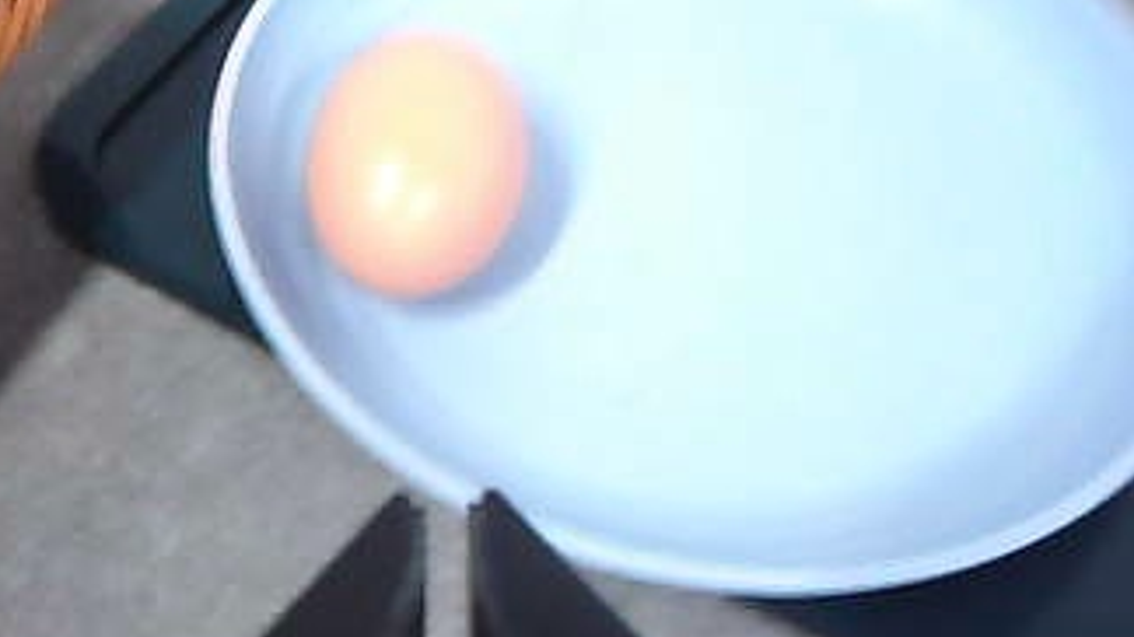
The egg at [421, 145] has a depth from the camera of 29.3 centimeters.
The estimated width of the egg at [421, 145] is 4.1 centimeters.
